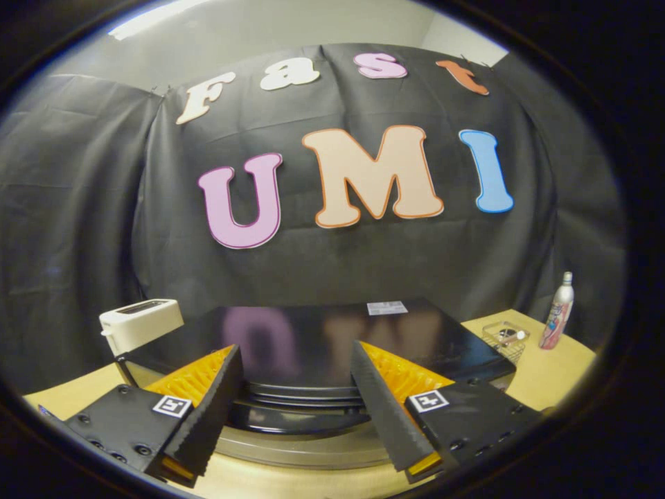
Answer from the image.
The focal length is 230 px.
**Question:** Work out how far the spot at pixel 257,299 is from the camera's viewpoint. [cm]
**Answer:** 63 cm.

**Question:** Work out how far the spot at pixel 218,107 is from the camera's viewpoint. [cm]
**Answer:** 63 cm.

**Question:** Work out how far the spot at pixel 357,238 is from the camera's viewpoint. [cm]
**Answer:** 59 cm.

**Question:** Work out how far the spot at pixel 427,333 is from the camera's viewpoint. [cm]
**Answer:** 19 cm.

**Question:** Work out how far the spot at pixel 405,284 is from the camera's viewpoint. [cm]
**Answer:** 59 cm.

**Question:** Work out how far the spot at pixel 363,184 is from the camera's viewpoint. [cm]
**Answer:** 57 cm.

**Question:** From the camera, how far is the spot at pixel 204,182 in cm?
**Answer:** 63 cm.

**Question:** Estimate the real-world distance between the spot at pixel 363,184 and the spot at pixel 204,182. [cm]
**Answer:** 51 cm.

